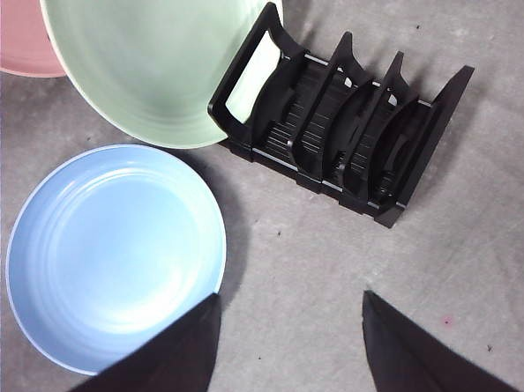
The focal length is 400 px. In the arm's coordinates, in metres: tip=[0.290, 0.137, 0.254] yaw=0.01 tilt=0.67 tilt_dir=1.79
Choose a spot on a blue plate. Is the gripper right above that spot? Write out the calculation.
Blue plate: at (110, 251)
Where the gripper would land: (331, 318)
Offset right in the picture: about -0.199 m
Offset up in the picture: about 0.057 m
Picture right, in the arm's axes = (cos(yaw), sin(yaw)) = (cos(0.01), sin(0.01)) = (1.000, 0.010)
Picture up, in the arm's axes = (-sin(yaw), cos(yaw)) = (-0.010, 1.000)
Move = offset right * picture right + offset up * picture up = -0.199 * (1.000, 0.010) + 0.057 * (-0.010, 1.000) = (-0.200, 0.055) m
Goal = tip + move = (0.290, 0.137) + (-0.200, 0.055) = (0.090, 0.192) m
Distance to move = sqrt((-0.200)^2 + 0.055^2) = 0.207 m
Lined up (within 0.02 m)? 0.207 >= 0.02, so no
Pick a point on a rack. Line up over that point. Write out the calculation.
Rack: at (344, 132)
Where the gripper would land: (331, 318)
Offset right in the picture: about 0.017 m
Offset up in the picture: about 0.158 m
Picture right, in the arm's axes = (cos(yaw), sin(yaw)) = (cos(0.01), sin(0.01)) = (1.000, 0.010)
Picture up, in the arm's axes = (-sin(yaw), cos(yaw)) = (-0.010, 1.000)
Move = offset right * picture right + offset up * picture up = 0.017 * (1.000, 0.010) + 0.158 * (-0.010, 1.000) = (0.015, 0.158) m
Goal = tip + move = (0.290, 0.137) + (0.015, 0.158) = (0.305, 0.295) m
Distance to move = sqrt(0.015^2 + 0.158^2) = 0.159 m
Lined up already (within 0.02 m)? 0.159 >= 0.02, so no
